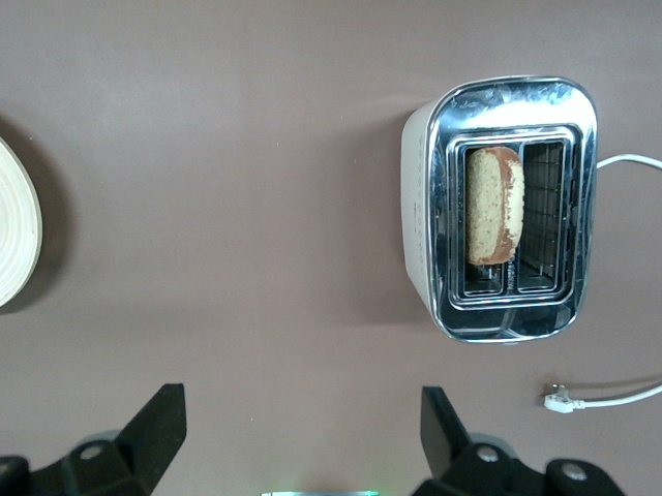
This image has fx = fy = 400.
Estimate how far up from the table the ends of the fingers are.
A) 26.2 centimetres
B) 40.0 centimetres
B) 40.0 centimetres
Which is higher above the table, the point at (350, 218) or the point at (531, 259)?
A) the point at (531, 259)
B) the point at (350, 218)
A) the point at (531, 259)
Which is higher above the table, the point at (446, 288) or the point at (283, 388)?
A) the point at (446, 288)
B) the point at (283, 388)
A) the point at (446, 288)
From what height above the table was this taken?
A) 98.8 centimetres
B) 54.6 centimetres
B) 54.6 centimetres
